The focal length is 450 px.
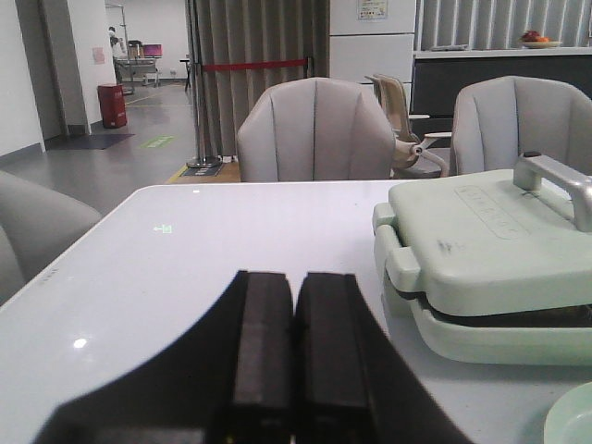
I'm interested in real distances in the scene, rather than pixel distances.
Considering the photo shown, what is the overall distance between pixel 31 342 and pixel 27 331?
0.023m

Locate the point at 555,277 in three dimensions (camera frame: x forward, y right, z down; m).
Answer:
(0.335, 0.189, 0.055)

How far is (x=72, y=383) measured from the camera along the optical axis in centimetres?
38.9

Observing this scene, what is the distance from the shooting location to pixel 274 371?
8.0 cm

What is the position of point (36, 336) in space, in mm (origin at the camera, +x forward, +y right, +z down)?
(454, -258, 134)

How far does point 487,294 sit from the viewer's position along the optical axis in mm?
340

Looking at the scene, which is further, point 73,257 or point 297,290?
point 73,257

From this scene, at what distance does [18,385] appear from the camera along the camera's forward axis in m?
0.387

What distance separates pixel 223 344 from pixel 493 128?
139.2 cm

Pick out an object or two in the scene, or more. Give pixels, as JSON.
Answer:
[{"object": "red barrier strap", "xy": [254, 65]}, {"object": "grey polished floor", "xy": [129, 139]}, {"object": "white wall", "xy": [79, 55]}]

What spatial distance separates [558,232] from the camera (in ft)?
1.249

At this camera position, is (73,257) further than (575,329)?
Yes

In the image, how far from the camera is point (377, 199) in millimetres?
823

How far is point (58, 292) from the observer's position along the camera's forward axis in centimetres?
53.3

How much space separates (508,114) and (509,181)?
94.9cm

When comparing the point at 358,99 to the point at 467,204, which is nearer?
the point at 467,204

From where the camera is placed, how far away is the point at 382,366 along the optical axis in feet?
0.265

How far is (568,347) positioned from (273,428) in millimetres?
353
